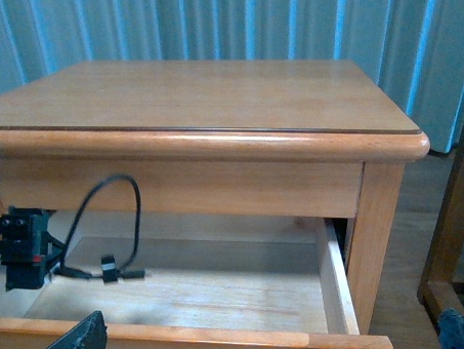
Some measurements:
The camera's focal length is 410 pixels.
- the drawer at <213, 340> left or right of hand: left
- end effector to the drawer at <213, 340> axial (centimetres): 12.4
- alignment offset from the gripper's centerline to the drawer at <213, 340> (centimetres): left: 2.2, down: 13.1
